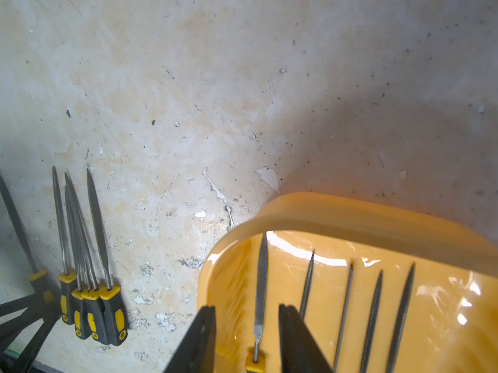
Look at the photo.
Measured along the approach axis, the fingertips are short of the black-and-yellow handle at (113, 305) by 4 inches.
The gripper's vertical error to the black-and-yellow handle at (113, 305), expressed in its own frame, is 5 inches down.
